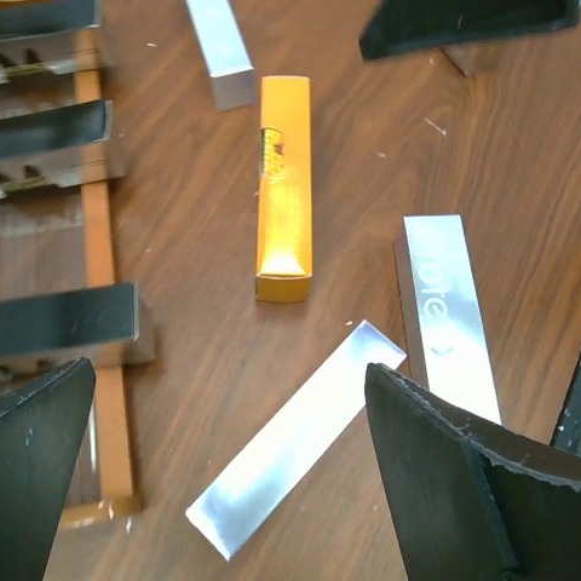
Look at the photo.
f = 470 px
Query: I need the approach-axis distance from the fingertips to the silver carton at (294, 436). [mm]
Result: around 49 mm
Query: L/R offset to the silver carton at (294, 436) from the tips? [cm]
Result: right by 3.4 cm
